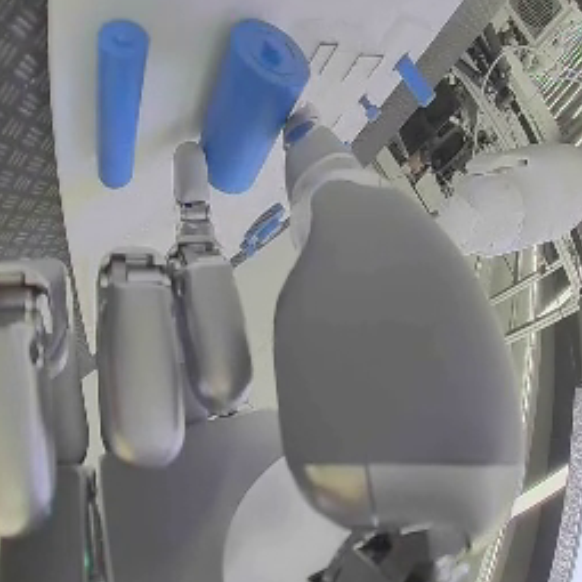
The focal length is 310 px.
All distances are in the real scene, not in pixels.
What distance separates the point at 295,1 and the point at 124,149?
8.7 centimetres

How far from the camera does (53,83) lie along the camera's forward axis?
61mm

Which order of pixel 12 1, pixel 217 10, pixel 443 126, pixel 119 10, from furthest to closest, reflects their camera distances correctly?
pixel 443 126
pixel 217 10
pixel 119 10
pixel 12 1

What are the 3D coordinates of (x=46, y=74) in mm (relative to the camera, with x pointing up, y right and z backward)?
(48, -70, -60)

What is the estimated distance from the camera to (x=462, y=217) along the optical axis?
36.6 centimetres

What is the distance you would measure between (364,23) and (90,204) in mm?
176

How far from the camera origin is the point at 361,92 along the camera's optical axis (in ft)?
0.79

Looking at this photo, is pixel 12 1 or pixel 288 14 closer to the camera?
pixel 12 1

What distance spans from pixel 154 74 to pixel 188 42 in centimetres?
1.5

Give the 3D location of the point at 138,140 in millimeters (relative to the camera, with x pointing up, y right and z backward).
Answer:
(48, -62, -108)

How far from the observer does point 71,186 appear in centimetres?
9.7

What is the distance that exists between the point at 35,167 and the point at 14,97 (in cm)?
2.9

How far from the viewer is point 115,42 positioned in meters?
0.06

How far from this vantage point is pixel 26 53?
5.1 cm

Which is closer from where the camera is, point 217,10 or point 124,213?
point 217,10

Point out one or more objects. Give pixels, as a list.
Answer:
- thick blue cylinder (249, 101)

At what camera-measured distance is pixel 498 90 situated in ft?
2.08

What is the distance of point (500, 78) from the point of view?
622 mm
